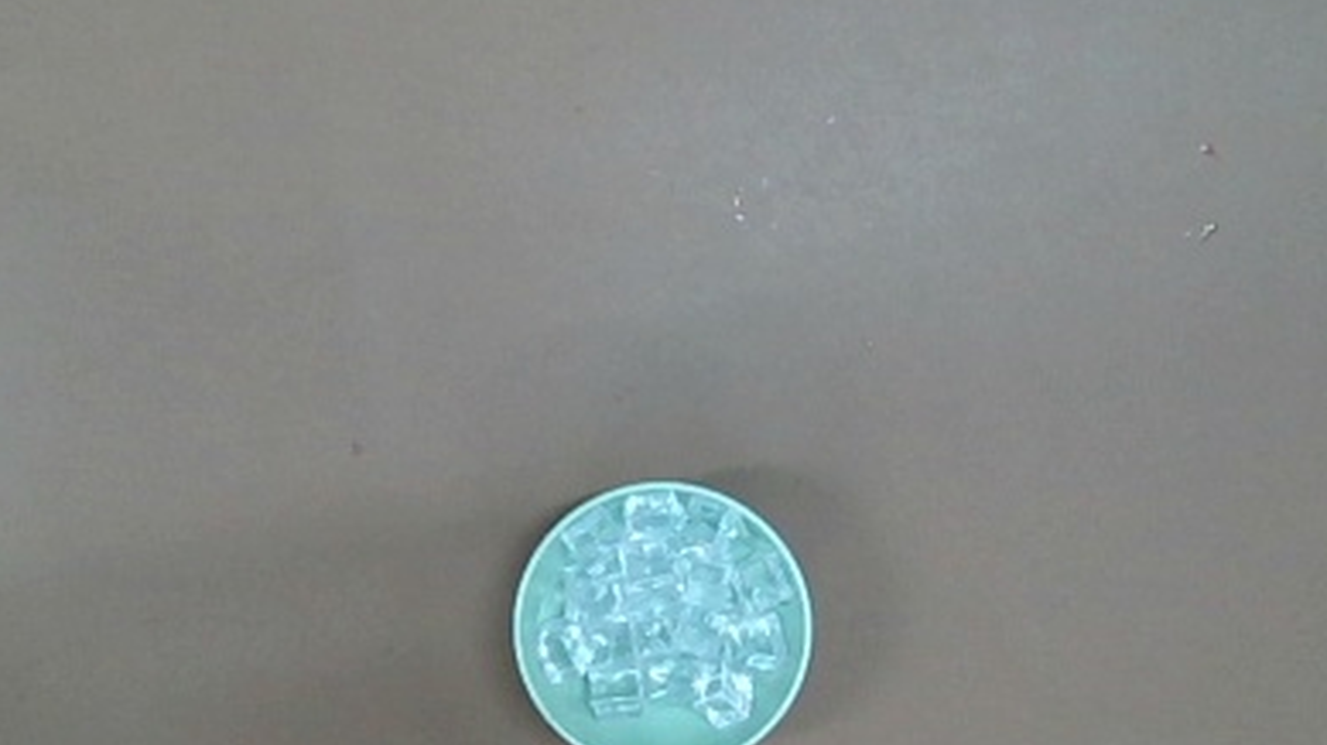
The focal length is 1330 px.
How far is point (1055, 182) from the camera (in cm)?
62.5
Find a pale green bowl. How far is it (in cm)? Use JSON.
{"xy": [665, 739], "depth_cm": 61.4}
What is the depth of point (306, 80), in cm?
63.0
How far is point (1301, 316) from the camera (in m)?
0.627
